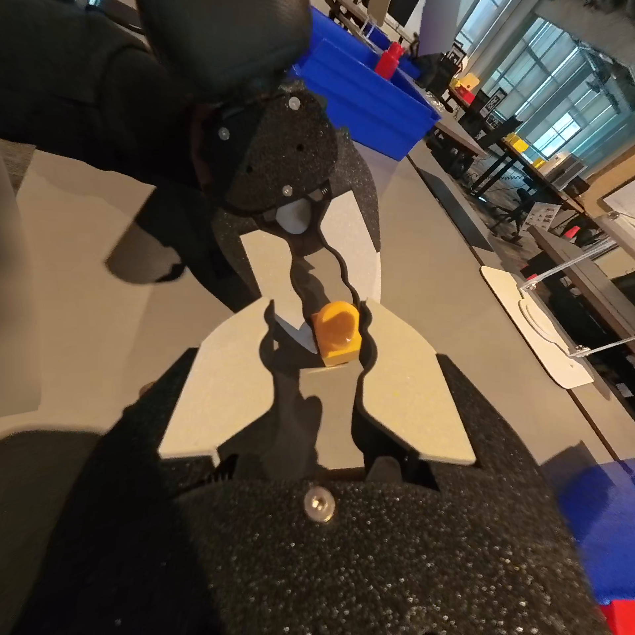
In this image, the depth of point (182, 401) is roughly 7 centimetres.
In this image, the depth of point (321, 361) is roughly 21 centimetres.
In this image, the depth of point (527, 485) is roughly 6 centimetres.
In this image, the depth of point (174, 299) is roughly 18 centimetres.
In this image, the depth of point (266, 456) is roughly 15 centimetres.
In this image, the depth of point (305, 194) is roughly 15 centimetres.
